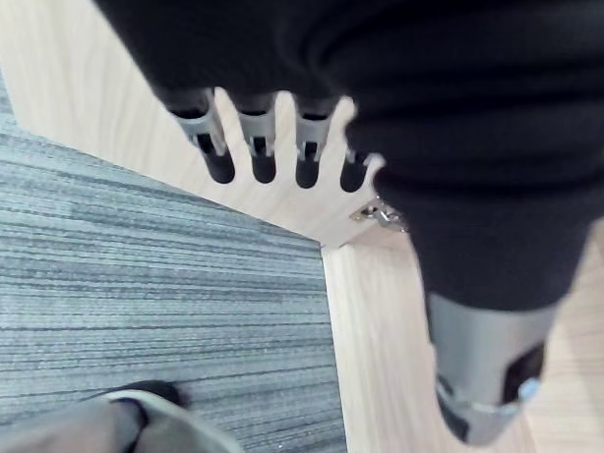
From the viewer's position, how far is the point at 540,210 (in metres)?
0.041

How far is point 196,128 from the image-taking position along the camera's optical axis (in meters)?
0.109

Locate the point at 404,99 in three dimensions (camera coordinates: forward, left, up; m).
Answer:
(0.047, -0.016, 0.020)

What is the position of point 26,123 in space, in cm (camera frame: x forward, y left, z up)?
(31.1, 28.3, 10.5)

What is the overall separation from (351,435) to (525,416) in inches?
13.00

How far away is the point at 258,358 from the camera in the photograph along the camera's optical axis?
0.397 meters

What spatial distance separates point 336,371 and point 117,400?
0.284 metres

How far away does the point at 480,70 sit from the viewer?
4.0cm

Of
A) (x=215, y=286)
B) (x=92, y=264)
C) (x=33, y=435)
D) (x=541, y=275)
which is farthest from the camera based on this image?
(x=215, y=286)

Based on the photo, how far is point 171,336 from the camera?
35.9cm

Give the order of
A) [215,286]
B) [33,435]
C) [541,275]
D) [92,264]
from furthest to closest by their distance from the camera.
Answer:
[215,286], [92,264], [33,435], [541,275]

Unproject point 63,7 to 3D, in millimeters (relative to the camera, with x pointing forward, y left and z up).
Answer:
(200, 157, 144)

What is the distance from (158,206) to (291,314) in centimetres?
24.5

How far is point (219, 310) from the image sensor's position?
39.8 cm

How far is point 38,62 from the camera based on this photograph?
0.240 meters

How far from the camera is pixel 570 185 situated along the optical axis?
4.0cm

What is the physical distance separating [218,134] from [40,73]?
0.239m

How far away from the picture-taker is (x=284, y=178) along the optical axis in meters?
0.329

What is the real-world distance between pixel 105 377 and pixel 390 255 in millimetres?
414

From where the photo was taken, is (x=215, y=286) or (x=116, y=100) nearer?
(x=116, y=100)

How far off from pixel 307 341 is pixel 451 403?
1.325 ft

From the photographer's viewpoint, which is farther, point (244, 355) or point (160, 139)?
point (244, 355)
